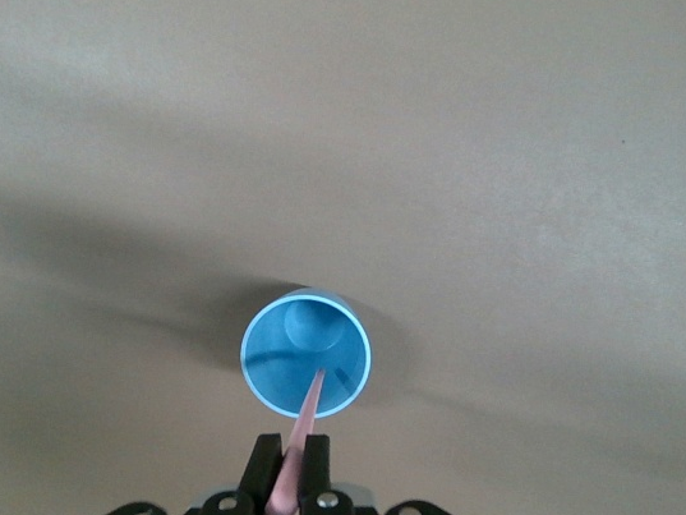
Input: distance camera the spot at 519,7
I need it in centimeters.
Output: Around 37.7 centimeters.
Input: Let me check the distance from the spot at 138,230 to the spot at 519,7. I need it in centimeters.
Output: roughly 33.6 centimeters
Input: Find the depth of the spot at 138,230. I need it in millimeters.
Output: Around 389 millimeters.
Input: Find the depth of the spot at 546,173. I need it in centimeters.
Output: 38.7 centimeters or so.
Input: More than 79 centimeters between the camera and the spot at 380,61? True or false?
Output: false
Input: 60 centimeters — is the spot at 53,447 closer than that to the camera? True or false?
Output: true
